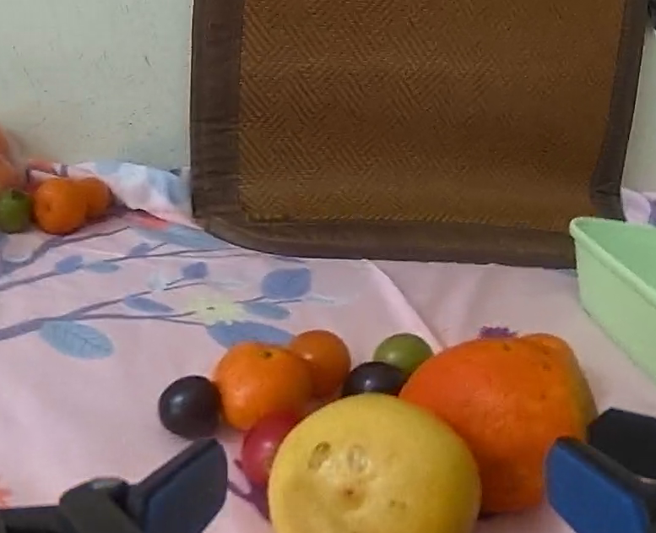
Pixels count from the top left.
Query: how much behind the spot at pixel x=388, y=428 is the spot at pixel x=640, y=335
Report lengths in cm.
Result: 16.0 centimeters.
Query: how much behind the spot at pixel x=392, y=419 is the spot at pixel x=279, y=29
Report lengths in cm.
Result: 26.6 centimeters.
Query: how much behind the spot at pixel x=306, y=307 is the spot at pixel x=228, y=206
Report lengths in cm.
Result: 11.7 centimeters.
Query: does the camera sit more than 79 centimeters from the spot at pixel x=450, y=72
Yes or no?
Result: No.
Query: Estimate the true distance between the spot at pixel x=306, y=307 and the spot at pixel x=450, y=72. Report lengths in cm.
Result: 24.2 centimeters.
